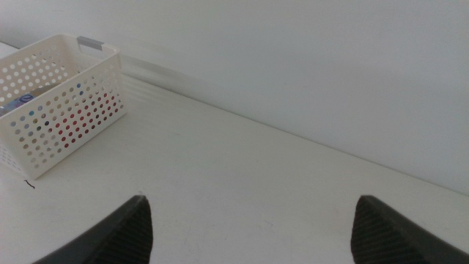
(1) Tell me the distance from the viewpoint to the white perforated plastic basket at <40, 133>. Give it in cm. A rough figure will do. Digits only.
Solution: 54
